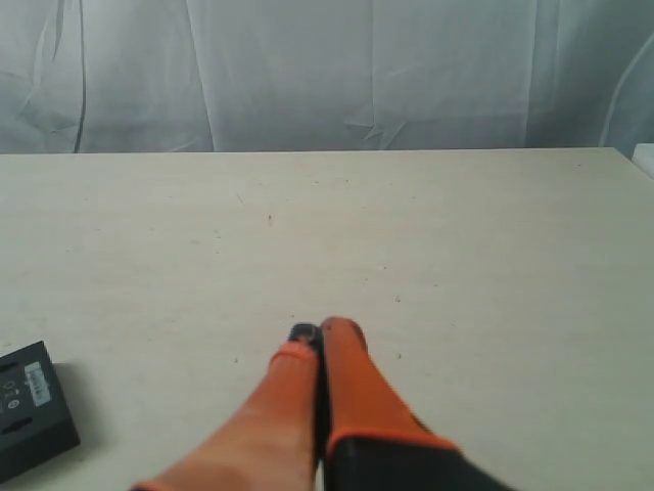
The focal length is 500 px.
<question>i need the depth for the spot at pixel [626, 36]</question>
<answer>662 mm</answer>
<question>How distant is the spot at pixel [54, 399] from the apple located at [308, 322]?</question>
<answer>not in frame</answer>
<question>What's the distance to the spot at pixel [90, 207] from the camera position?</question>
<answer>575 mm</answer>
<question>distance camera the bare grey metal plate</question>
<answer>bare grey metal plate not found</answer>
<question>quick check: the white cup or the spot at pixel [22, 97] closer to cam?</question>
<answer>not in frame</answer>
